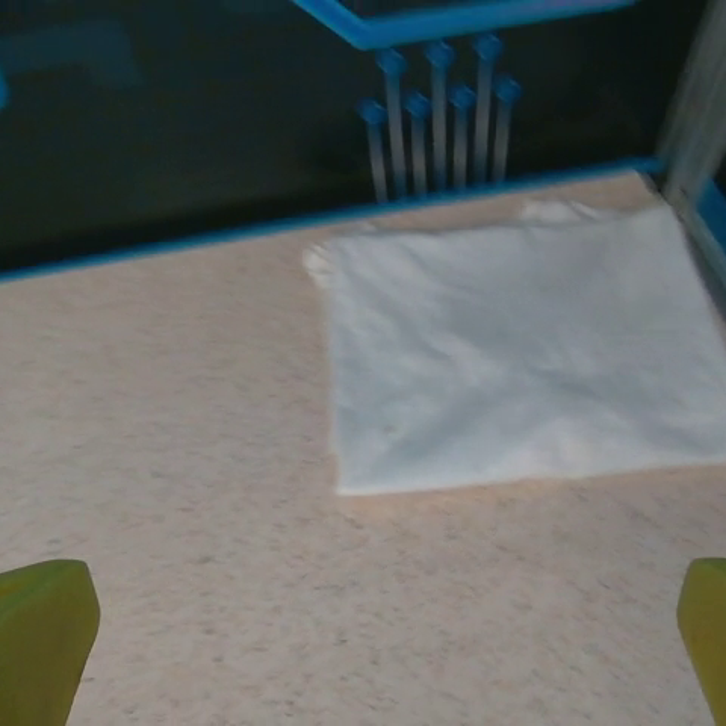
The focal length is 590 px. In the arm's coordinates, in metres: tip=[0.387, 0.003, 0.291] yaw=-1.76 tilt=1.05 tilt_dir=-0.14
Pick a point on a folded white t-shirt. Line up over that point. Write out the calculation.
Folded white t-shirt: at (527, 356)
Spot straight below the gripper: (426, 710)
Offset right in the image ≈ 0.085 m
Offset up in the image ≈ 0.227 m
Image right, in the arm's axes = (cos(yaw), sin(yaw)) = (cos(-1.76), sin(-1.76)) = (-0.188, -0.982)
Image up, in the arm's axes = (-sin(yaw), cos(yaw)) = (0.982, -0.188)
Move = offset right × image right + offset up × image up = 0.085 × (-0.188, -0.982) + 0.227 × (0.982, -0.188) = (0.207, -0.126) m
Goal = tip + move = (0.387, 0.003) + (0.207, -0.126) = (0.594, -0.123) m
Length of the move = √(0.207² + (-0.126)²) = 0.242 m
Already lined up (within 0.02 m)? 0.242 ≥ 0.02, so no
